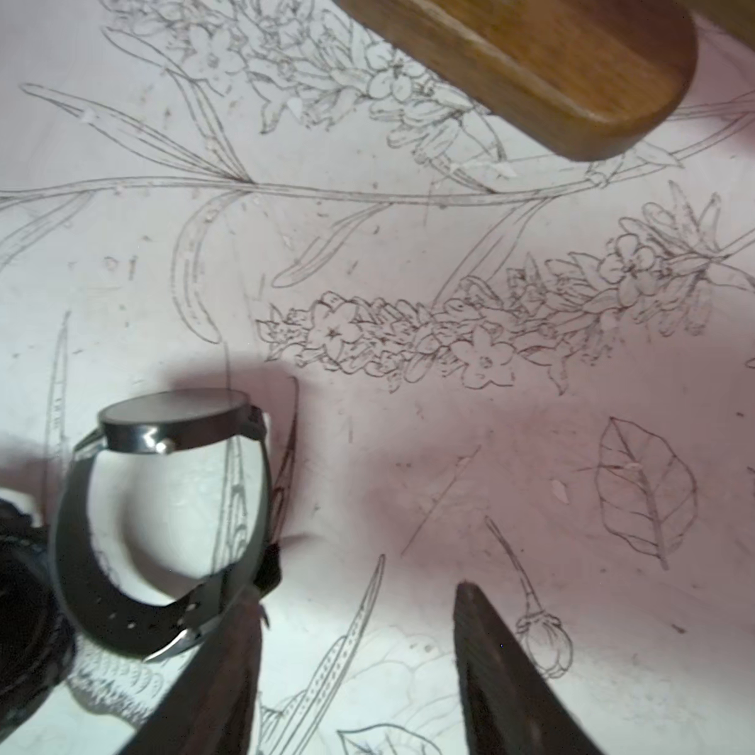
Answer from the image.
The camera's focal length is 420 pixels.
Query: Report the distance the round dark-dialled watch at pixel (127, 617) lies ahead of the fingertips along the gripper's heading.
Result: 20 millimeters.
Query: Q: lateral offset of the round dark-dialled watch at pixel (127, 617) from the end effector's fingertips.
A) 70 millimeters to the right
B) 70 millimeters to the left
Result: B
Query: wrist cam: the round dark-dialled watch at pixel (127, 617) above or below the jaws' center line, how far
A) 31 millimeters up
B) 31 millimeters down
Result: B
